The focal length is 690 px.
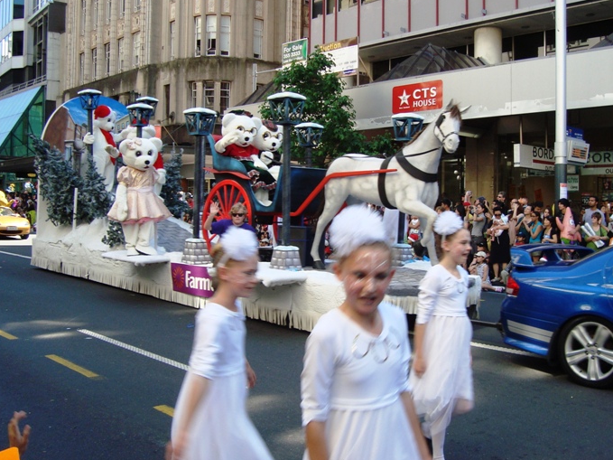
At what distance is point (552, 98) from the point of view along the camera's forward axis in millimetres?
18247

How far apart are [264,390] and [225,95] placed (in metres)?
34.6

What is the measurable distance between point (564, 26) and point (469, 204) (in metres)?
4.42

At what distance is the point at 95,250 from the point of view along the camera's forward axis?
13.7 m

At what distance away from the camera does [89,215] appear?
14.7 metres

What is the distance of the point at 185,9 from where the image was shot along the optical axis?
39.8 metres

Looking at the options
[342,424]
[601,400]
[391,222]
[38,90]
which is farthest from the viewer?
[38,90]

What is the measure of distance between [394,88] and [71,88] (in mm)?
34002

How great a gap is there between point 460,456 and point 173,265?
706 centimetres

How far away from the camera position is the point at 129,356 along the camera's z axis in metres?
7.63

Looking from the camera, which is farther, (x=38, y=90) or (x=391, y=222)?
(x=38, y=90)

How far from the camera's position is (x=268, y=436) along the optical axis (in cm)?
513

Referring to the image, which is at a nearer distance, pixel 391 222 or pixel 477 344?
pixel 477 344

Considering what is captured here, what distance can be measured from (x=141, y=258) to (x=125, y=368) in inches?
173

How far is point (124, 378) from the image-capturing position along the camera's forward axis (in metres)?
6.74

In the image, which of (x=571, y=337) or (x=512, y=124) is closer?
(x=571, y=337)

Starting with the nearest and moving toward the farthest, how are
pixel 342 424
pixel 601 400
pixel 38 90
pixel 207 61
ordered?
1. pixel 342 424
2. pixel 601 400
3. pixel 207 61
4. pixel 38 90

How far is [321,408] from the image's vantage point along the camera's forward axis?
2.46 metres

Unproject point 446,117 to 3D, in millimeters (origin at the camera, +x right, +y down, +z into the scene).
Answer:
(1708, -1377, 8413)

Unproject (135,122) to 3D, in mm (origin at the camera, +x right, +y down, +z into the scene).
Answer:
(-2908, -1833, 11900)

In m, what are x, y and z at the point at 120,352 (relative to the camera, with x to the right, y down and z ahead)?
(-2.08, 1.37, 7.81)

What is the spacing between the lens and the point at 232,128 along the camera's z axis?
10.9 m

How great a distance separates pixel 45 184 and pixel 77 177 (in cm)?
112
